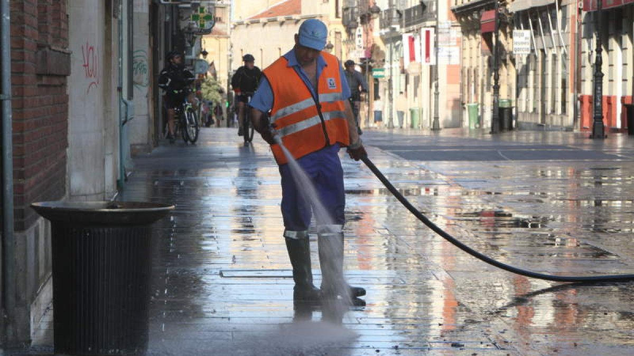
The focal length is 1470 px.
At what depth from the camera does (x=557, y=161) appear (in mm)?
23328

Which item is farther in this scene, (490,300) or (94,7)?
(94,7)

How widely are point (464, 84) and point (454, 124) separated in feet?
6.97

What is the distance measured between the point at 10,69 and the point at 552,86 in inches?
1738

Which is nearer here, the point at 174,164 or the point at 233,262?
the point at 233,262

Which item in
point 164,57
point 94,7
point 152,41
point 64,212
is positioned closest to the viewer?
point 64,212

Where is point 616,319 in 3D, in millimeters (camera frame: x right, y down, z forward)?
(1618, 765, 7965)

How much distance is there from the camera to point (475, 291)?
9000mm

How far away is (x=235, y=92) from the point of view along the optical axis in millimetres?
29344

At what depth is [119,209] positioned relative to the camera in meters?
6.64

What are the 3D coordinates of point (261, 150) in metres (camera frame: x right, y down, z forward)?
(-0.99, -0.50, 26.17)

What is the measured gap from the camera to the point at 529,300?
28.5 ft

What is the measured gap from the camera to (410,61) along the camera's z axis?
7350cm

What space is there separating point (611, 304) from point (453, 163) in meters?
14.4

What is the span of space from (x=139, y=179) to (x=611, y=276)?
10012mm

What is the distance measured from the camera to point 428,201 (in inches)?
618

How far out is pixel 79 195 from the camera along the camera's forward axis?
532 inches

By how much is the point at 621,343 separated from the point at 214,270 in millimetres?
3369

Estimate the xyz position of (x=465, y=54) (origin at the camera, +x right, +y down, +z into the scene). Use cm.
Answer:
(686, -571, 6800)

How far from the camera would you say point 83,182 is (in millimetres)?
13430

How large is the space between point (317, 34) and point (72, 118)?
17.6 ft

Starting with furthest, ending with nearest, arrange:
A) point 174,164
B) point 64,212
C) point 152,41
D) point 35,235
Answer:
1. point 152,41
2. point 174,164
3. point 35,235
4. point 64,212

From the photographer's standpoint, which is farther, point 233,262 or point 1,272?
point 233,262
